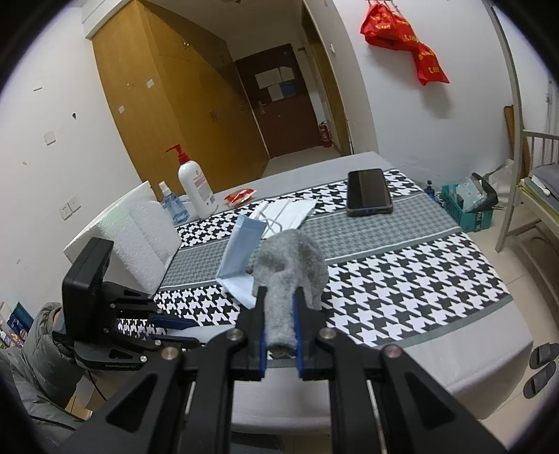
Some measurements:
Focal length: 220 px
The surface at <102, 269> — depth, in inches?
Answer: Roughly 5.9 in from the viewpoint.
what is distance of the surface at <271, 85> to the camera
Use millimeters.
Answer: Approximately 3028 mm.
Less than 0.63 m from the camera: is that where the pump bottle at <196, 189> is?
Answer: Yes
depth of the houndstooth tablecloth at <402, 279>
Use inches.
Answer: Maybe 7.9 in.
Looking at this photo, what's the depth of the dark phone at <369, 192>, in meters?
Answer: That's 0.342 m.
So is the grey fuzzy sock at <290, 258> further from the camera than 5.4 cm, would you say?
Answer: Yes
